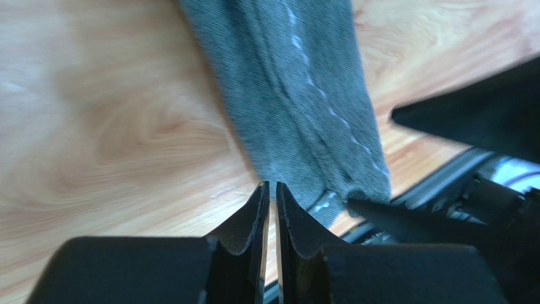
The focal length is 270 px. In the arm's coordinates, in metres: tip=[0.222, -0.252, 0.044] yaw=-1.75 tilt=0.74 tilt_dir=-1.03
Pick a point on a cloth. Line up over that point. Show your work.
Cloth: pixel (278, 43)
Going straight down, the gripper lands at: (240, 164)
Offset right in the picture ≈ 0.017 m
Offset up in the picture ≈ 0.072 m
Picture right, in the arm's axes = (cos(yaw), sin(yaw)) = (cos(-1.75), sin(-1.75)) = (-0.178, -0.984)
Picture up, in the arm's axes = (-sin(yaw), cos(yaw)) = (0.984, -0.178)
Move = offset right * picture right + offset up * picture up = 0.017 * (-0.178, -0.984) + 0.072 * (0.984, -0.178) = (0.068, -0.030) m
Goal = tip + move = (0.222, -0.252) + (0.068, -0.030) = (0.290, -0.282) m
Distance to move = sqrt(0.068^2 + (-0.030)^2) = 0.074 m
Lined up to begin with (within 0.02 m)? 0.074 >= 0.02, so no
